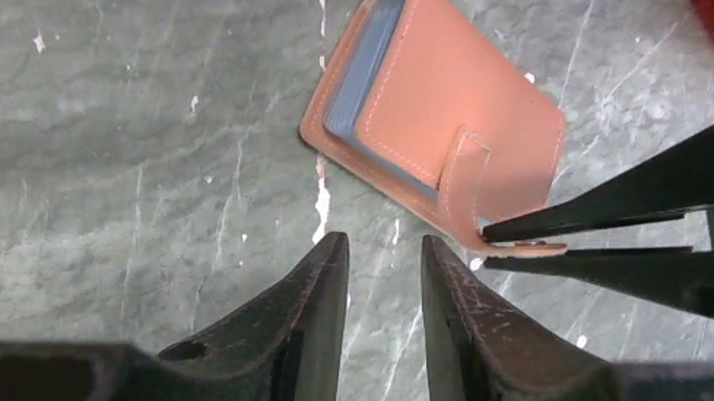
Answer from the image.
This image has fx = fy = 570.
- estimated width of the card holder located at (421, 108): 7.5 centimeters
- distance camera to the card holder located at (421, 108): 20.7 centimeters
